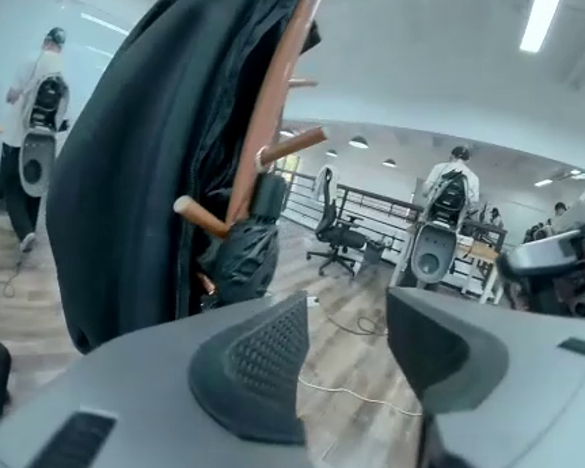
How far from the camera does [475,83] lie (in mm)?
1681

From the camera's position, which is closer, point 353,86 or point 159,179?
point 159,179

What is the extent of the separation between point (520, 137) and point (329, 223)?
10.160ft

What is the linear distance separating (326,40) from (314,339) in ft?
13.686

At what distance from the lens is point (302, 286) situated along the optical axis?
202.5 cm

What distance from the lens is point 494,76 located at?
1.433 m

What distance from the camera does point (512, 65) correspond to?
1.163 meters

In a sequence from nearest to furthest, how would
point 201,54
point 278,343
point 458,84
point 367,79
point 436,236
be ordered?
point 278,343
point 201,54
point 436,236
point 458,84
point 367,79

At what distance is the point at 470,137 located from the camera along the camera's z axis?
2063 mm

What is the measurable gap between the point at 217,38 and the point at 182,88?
7.9cm

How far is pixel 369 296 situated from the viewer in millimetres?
2034

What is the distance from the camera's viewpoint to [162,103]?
0.632 feet

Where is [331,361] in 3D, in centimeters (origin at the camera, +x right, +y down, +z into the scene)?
(21.0, 80.9, 121.5)

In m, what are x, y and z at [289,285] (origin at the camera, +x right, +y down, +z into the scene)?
(-0.033, 0.495, 2.010)

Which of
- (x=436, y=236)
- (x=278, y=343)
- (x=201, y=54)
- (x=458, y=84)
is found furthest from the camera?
(x=458, y=84)

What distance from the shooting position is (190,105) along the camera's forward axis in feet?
0.694

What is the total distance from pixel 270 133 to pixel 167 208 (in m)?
0.158

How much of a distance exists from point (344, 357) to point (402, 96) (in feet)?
11.802

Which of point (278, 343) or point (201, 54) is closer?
point (278, 343)

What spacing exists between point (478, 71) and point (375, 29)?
1736 mm

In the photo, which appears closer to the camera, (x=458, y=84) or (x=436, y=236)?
(x=436, y=236)

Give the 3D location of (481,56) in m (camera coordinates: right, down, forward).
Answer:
(2.600, -2.489, 1.404)

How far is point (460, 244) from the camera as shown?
1.648m
